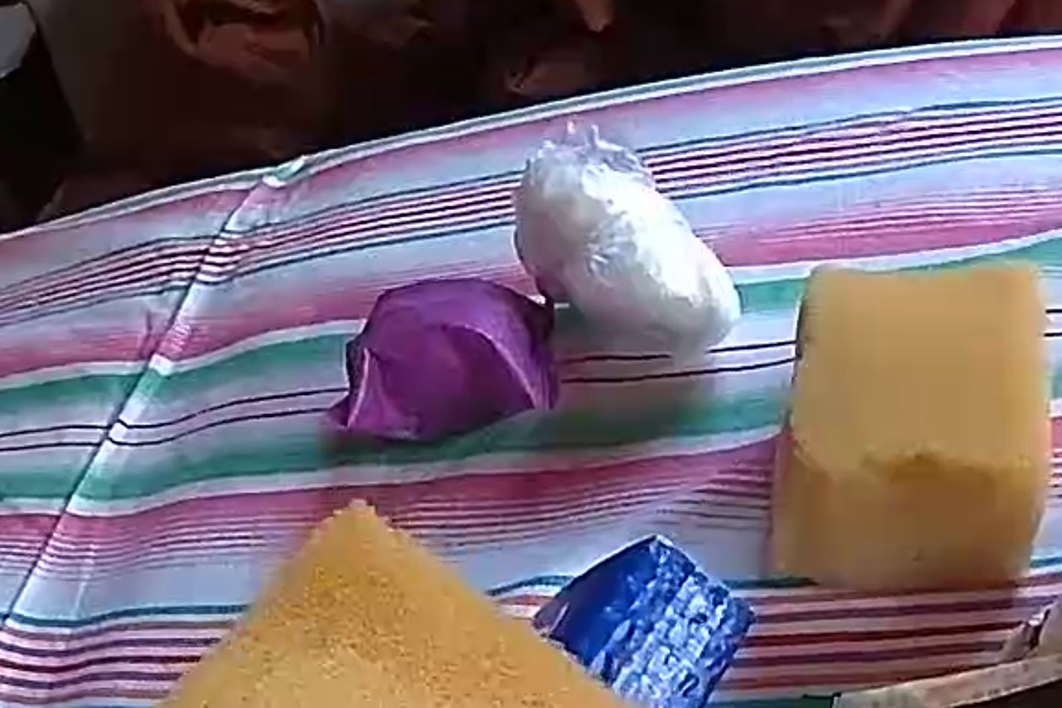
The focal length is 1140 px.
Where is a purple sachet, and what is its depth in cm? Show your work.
Location: (451, 354)
Edges: (346, 359), (553, 359)
Size in the image = 553 - 346 = 207 px
True size ≈ 5.0 cm
Depth = focal length * true size / size in the image = 1140 * 5.0 / 207 = 27.5 cm
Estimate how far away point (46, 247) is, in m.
0.483
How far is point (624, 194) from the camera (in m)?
0.273
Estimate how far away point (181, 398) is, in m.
0.360
